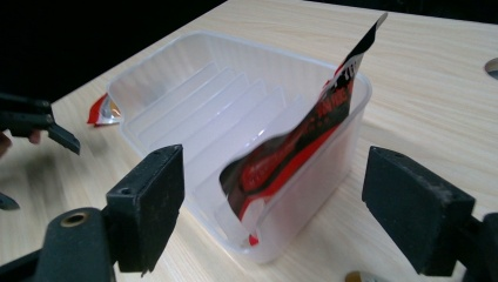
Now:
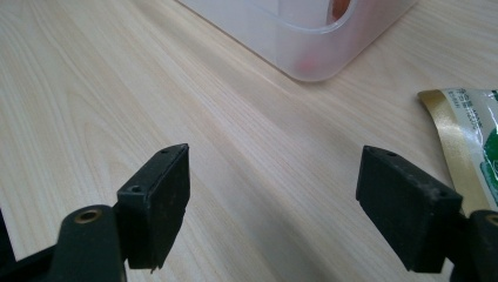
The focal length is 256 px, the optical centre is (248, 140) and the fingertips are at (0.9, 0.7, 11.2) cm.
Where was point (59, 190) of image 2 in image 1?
out of view
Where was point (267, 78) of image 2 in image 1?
[231, 256]
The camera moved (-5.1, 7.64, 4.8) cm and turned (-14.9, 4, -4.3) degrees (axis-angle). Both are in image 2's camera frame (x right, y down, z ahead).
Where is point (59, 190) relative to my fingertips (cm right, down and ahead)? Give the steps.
In image 1: out of view, so can't triangulate
Estimated depth ≈ 16.0 cm
Right of the camera ≈ -12.0 cm
Down from the camera ≈ 3.2 cm
From the fingertips = (right, down, depth) − fingertips = (-12.0, 3.2, 16.0) − (0.9, 0.7, 11.2) = (-12.9, 2.5, 4.8) cm
Is that point where the fingertips would close? no
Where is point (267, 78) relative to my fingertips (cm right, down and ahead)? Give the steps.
In image 1: (231, 256)
Lens distortion: small
Without the rotation = (231, 256) rotated by (14.9, -4, 4.3) degrees = (209, 181)
Shift in y = 181 − 78 = 103 px
Pixels from centre = 181 − 140 = 41 px
Depth = (focal length × move down − pixels from centre × move ahead) / shift = (256 × 7.64 − 41 × 4.8) / 103 = (1955.84 − 196.8) / 103 = 1759.04 / 103 = 17.1 cm
Right of the camera = (x − centre x) × depth / focal length = (267 − 248) × 17.1 / 256 = 1.3 cm
Down from the camera = (y − centre y) × depth / focal length = (78 − 140) × 17.1 / 256 = -4.1 cm
From the fingertips = (right, down, depth) − fingertips = (1.3, -4.1, 17.1) − (0.9, 0.7, 11.2) = (0.4, -4.8, 5.9) cm
Is that point where the fingertips would close? no
